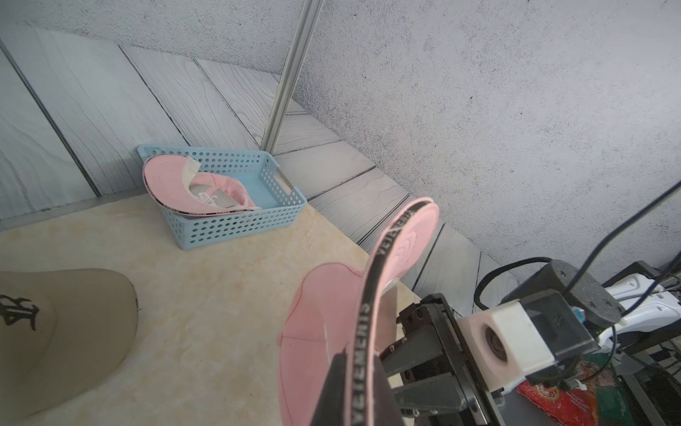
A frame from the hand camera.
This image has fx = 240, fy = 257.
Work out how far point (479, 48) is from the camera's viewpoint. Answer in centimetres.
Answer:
53.0 cm.
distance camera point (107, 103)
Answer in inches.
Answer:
15.2 in.
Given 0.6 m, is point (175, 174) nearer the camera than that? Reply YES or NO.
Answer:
YES.
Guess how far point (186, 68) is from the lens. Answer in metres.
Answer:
0.460 m.
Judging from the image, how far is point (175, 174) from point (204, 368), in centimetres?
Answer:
31.3 cm.
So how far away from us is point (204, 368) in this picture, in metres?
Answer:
0.351 m.
